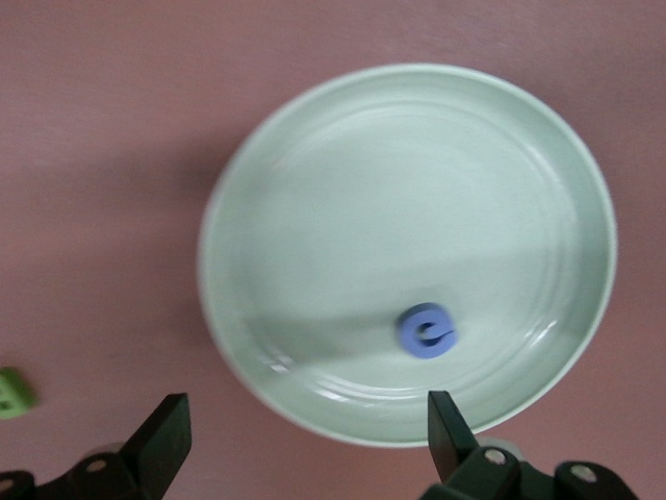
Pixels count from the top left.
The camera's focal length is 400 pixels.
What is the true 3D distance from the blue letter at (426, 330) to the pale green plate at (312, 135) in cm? 11.9cm
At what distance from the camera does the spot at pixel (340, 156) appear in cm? 19.7cm
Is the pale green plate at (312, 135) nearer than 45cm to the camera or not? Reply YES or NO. YES
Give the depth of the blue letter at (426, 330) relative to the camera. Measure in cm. 22.1cm
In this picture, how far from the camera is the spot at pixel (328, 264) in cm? 21.6cm
